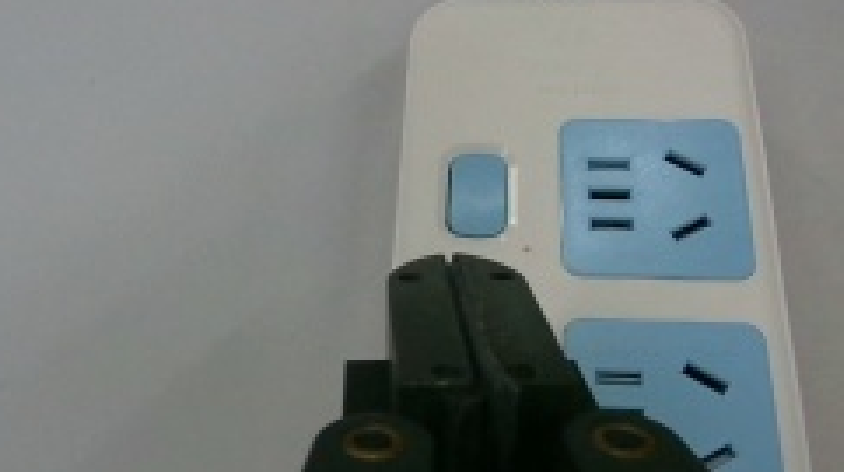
If the photo were mistakenly rotated 180 degrees and then flipped left-to-right, which side of centre would the power strip be on, left or right?
(A) left
(B) right
B
If I pad the canvas so the power strip ends up centred, which side needs the extra padding, left or right?
(A) right
(B) left
A
